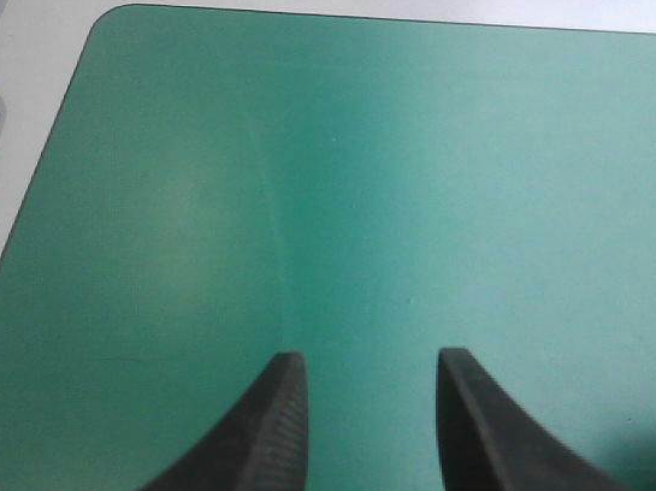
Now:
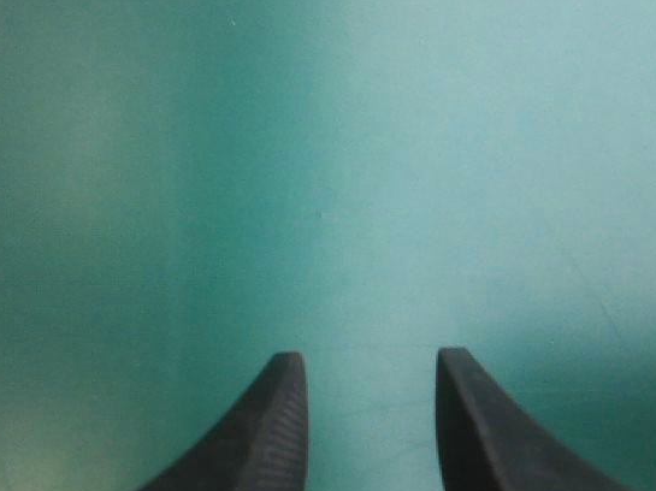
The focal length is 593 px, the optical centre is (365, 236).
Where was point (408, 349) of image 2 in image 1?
hidden
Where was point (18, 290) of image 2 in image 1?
[163, 364]
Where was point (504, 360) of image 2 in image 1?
[584, 436]
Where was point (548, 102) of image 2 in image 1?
[614, 198]
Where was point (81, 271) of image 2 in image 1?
[212, 348]
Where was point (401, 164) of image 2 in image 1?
[480, 255]
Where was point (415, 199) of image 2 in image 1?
[494, 285]
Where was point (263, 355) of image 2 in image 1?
[361, 425]
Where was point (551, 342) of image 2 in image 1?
[629, 420]
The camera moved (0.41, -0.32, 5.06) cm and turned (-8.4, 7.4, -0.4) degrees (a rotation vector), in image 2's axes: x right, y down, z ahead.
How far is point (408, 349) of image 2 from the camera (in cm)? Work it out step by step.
Same point in image 1: hidden, so can't triangulate
Estimated depth ≈ 31.3 cm
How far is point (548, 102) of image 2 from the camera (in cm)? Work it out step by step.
Same point in image 1: (614, 198)
Lens distortion: small
With the camera's turn undone = (614, 198) rotated by (8.4, -7.4, 0.4) degrees = (532, 114)
Parallax in x = 532 - 548 = -16 px
Pixels from centre = 532 - 365 = 167 px
Depth = (focal length · move right - pixels from centre · move ahead) / parallax = (593 · 0.41 - 167 · 5.06) / (-16) = (243.13 - 845.02) / (-16) = -601.89 / (-16) = 37.6 cm
